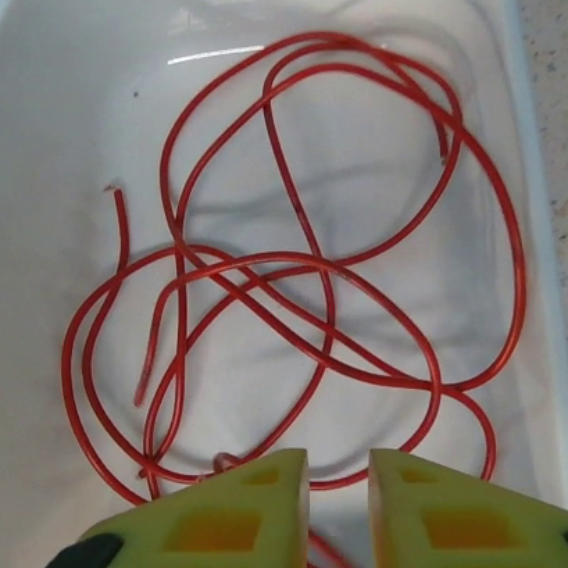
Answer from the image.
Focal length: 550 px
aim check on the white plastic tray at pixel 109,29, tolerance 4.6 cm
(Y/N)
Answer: N
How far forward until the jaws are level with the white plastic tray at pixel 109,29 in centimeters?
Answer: 14.9 cm
